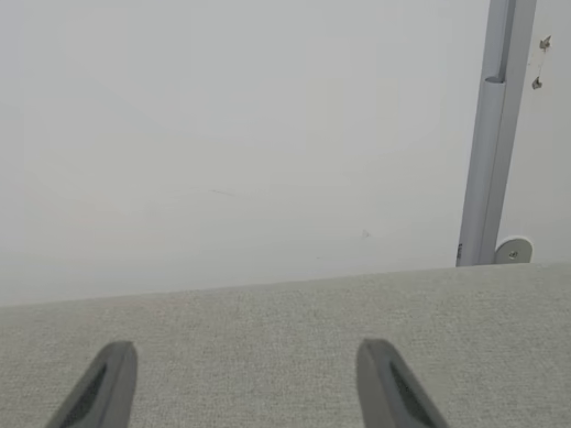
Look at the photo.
(1) How far does the camera sit from the spot at 237,375? Measure in m. Roughly is fine.
Solution: 0.33
(2) How far away from the viewer does the pale vertical rail at 500,64 sit? Measure in m. Roughly is fine.
Solution: 0.58
(3) Compute the depth of the spot at 30,156 in camera coordinates. Measure in m. Roughly is fine.
Solution: 0.51
(4) Distance of the spot at 125,28 from camera < 0.3 meters? Write 1 for yes and 0 for no.
Solution: 0
(5) Roughly how much farther back than the spot at 441,347 is the spot at 519,202? Measure in m. Roughly is fine.
Solution: 0.31
(6) the depth at the spot at 536,180? Measure in m. Roughly is fine.
Solution: 0.65
(7) How far does the spot at 152,390 lie from the point of view of this shot? Measure in m. Roughly is fine.
Solution: 0.32
(8) how far apart the spot at 152,390 and the spot at 30,156
Measure in m. Roughly is fine.
Solution: 0.30
